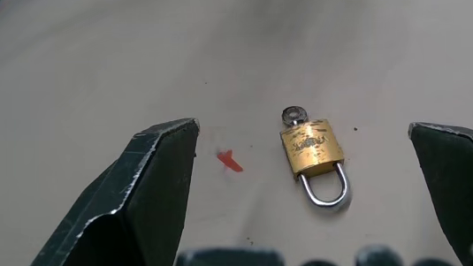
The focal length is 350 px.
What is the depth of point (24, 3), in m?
0.239
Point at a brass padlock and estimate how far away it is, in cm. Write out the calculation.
Pixel: (315, 154)
Edge pixels: (290, 165), (341, 148)
Size in the image = √((341 - 290)² + (165 - 148)²) = 54 px
True size ≈ 2.3 cm
Depth = focal length · true size / size in the image = 350 · 2.3 / 54 = 14.9 cm
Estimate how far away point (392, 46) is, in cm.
19.3
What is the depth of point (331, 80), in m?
0.181
